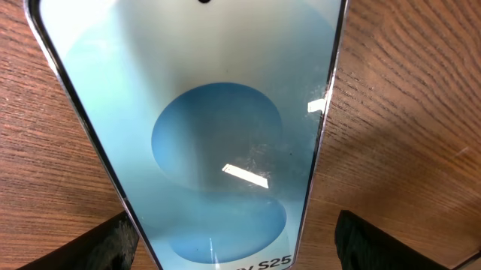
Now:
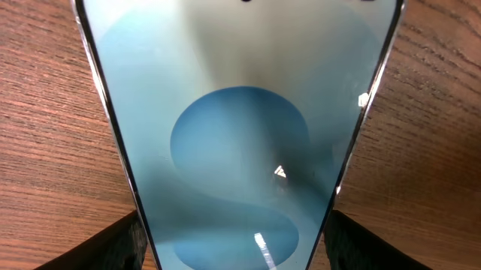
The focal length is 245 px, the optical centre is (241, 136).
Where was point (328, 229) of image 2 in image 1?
on the gripper
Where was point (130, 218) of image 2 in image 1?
on the gripper
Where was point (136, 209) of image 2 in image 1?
on the gripper
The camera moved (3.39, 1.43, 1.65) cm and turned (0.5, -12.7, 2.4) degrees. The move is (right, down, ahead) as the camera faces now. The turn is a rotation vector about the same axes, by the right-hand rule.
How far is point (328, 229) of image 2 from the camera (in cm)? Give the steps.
Same point in image 1: it moves with the camera, so can't triangulate
Depth ≈ 9.4 cm
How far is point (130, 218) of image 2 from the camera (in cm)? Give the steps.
Same point in image 1: it moves with the camera, so can't triangulate
Depth ≈ 8.2 cm
